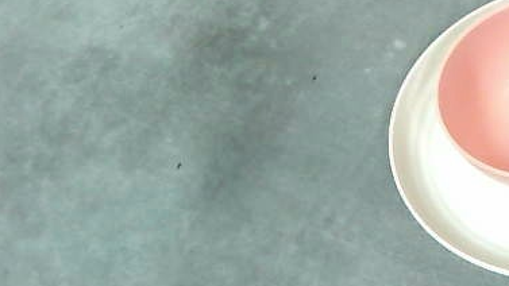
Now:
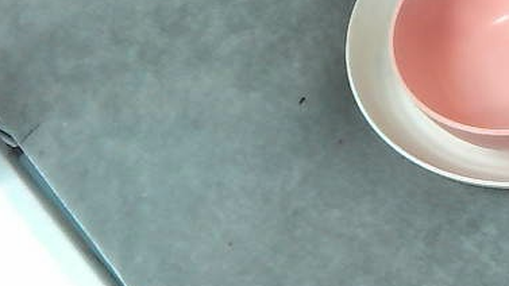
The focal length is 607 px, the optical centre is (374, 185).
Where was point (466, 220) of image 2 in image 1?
[322, 219]
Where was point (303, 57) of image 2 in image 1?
[173, 133]
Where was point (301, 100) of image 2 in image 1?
[178, 166]
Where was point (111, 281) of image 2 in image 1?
out of view
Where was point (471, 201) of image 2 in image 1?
[323, 204]
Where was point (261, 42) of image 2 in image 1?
[136, 130]
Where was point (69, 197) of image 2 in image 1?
out of view
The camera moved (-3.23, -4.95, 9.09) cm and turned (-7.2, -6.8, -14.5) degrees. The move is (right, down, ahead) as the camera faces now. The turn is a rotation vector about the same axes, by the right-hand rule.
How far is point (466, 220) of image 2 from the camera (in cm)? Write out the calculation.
In image 1: (322, 219)
Lens distortion: small
Without the rotation = (322, 219) rotated by (7.2, 6.8, 14.5) degrees = (396, 138)
Parallax in y = 138 - 220 = -82 px
Pixels from centre = 138 - 185 = -47 px
Depth = (focal length * move down - pixels from centre * move ahead) / parallax = (607 * (-4.95) - (-47) * 9.09) / (-82) = (-3004.65 - (-427.23)) / (-82) = -2577.42 / (-82) = 31.4 cm
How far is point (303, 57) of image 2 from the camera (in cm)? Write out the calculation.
In image 1: (173, 133)
Lens distortion: small
Without the rotation = (173, 133) rotated by (7.2, 6.8, 14.5) degrees = (275, 19)
Parallax in y = 19 - 57 = -38 px
Pixels from centre = 19 - 185 = -166 px
Depth = (focal length * move down - pixels from centre * move ahead) / parallax = (607 * (-4.95) - (-166) * 9.09) / (-38) = (-3004.65 - (-1508.94)) / (-38) = -1495.71 / (-38) = 39.4 cm
